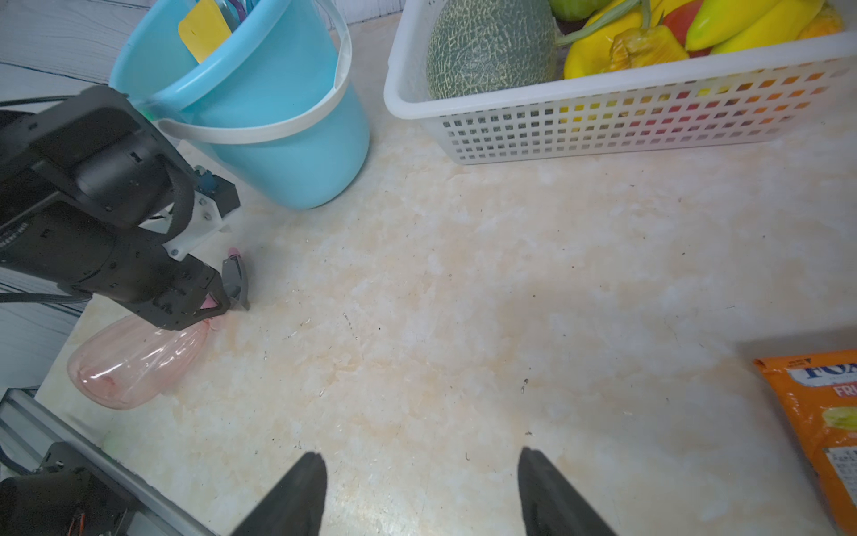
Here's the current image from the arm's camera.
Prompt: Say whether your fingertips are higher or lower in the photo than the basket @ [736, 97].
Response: lower

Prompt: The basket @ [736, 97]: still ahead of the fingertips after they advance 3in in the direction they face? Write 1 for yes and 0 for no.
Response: 1

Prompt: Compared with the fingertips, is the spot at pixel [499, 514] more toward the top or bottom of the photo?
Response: bottom

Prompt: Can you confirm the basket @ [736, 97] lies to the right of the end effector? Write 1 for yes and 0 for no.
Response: 1

